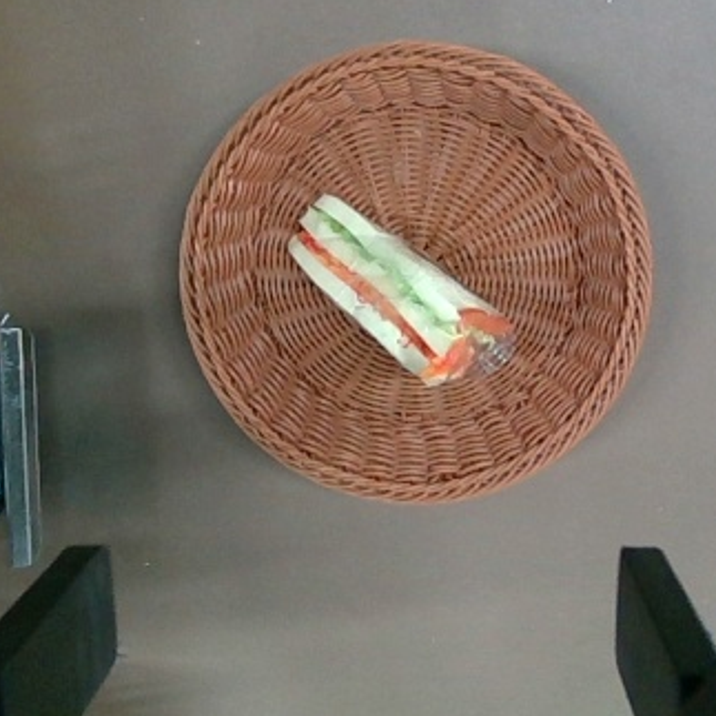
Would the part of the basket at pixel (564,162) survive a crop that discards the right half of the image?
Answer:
no
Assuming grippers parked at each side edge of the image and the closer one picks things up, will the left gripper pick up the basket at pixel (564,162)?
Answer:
no
